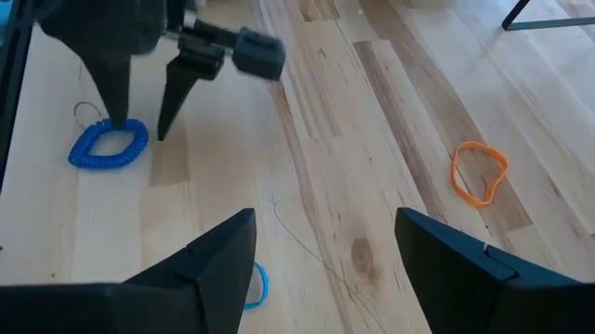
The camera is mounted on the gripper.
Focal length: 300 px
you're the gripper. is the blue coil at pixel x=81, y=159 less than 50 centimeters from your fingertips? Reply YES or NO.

YES.

